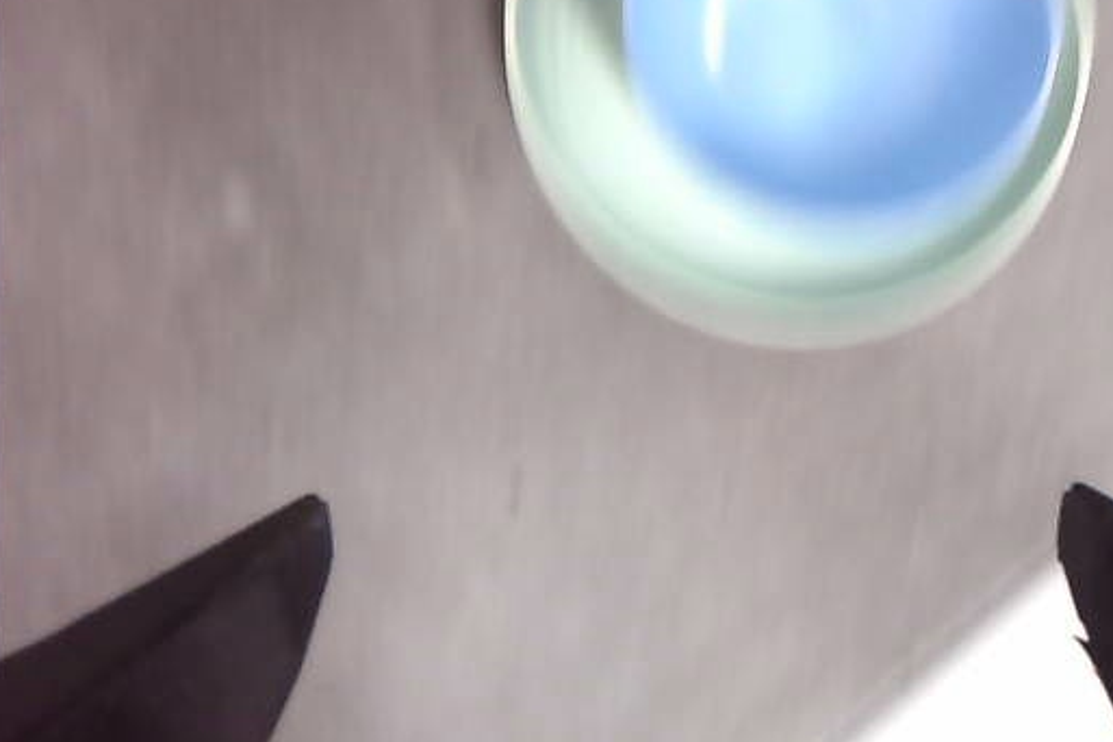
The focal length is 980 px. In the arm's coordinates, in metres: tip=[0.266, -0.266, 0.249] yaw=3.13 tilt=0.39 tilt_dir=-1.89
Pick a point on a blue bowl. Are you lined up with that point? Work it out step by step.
Blue bowl: at (845, 18)
Going straight down, the gripper lands at: (624, 376)
Error right in the image ≈ 0.080 m
Error up in the image ≈ 0.127 m
Image right, in the arm's axes = (cos(yaw), sin(yaw)) = (cos(3.13), sin(3.13)) = (-1.000, 0.012)
Image up, in the arm's axes = (-sin(yaw), cos(yaw)) = (-0.012, -1.000)
Move = error right × image right + error up × image up = 0.080 × (-1.000, 0.012) + 0.127 × (-0.012, -1.000) = (-0.082, -0.126) m
New position = tip + move = (0.266, -0.266) + (-0.082, -0.126) = (0.184, -0.392) m
Distance to move = √((-0.082)² + (-0.126)²) = 0.150 m
Lined up (within 0.02 m)? 0.150 ≥ 0.02, so no
